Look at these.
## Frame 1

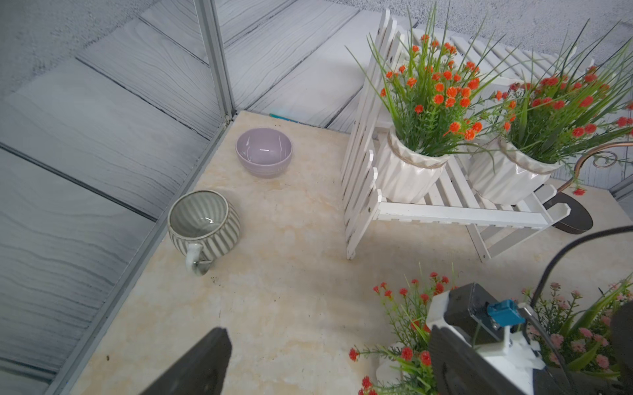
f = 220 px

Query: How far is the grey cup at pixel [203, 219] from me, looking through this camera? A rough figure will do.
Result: About 39 centimeters
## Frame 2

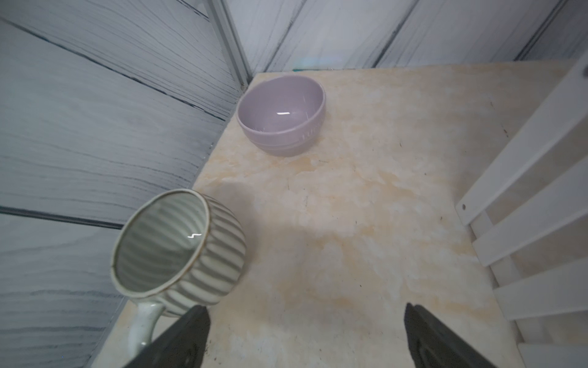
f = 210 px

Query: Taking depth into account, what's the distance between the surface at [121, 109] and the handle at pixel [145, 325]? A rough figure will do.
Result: About 24 centimeters
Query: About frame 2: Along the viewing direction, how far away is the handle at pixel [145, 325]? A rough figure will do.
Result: About 14 centimeters
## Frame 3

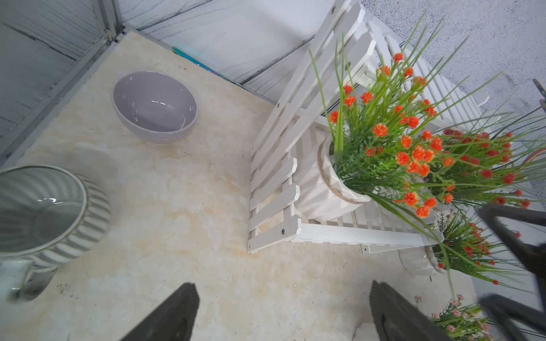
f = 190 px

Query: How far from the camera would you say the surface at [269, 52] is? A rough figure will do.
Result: About 42 centimeters
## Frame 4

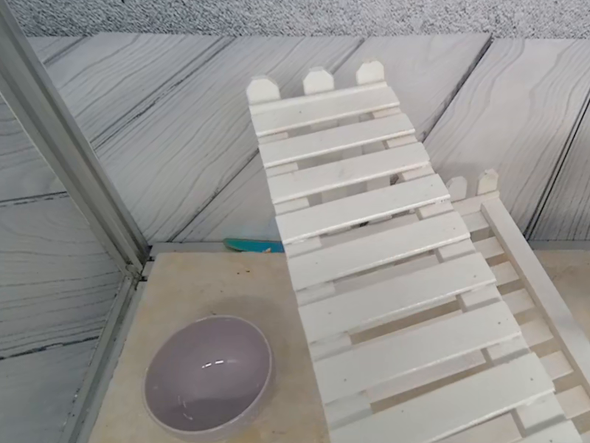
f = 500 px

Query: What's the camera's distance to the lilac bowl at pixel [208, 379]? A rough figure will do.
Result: About 53 centimeters
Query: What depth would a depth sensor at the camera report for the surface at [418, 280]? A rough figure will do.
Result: About 25 centimeters
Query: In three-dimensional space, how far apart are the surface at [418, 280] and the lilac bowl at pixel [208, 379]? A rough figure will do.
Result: About 34 centimeters
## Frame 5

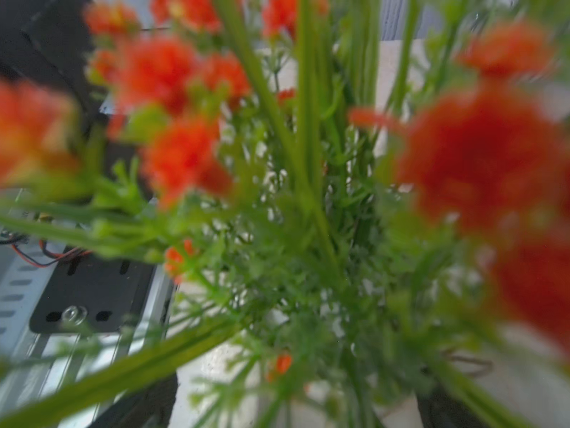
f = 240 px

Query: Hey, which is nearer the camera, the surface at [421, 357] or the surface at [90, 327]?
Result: The surface at [421, 357]
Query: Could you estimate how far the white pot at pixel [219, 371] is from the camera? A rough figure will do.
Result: About 15 centimeters
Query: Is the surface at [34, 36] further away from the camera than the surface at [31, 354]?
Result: No
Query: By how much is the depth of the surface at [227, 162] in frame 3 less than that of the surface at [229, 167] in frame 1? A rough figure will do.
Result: 10 centimeters
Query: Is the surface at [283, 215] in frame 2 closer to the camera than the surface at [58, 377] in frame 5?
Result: No
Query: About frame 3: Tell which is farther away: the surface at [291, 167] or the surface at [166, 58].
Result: The surface at [166, 58]
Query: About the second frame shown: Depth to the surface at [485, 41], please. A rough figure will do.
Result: About 32 centimeters
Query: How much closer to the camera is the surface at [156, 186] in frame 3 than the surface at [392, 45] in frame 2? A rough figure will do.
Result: 5 centimeters
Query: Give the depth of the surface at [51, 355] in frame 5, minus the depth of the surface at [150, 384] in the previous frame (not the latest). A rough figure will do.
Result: -33 centimeters
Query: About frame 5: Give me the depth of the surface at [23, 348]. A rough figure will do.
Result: About 17 centimeters
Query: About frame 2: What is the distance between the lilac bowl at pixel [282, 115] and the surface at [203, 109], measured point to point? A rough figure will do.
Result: About 16 centimeters
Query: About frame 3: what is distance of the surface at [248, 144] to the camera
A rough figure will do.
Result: About 43 centimeters
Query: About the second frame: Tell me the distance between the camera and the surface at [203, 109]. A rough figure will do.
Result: About 37 centimeters
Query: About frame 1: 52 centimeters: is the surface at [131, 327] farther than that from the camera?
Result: No
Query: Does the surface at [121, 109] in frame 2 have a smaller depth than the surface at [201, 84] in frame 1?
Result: Yes
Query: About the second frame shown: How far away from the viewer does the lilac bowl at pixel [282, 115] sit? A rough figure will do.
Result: About 31 centimeters
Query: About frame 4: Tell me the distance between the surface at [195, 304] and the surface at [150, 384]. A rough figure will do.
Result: About 13 centimeters
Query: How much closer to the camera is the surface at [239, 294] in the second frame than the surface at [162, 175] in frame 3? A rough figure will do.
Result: 12 centimeters
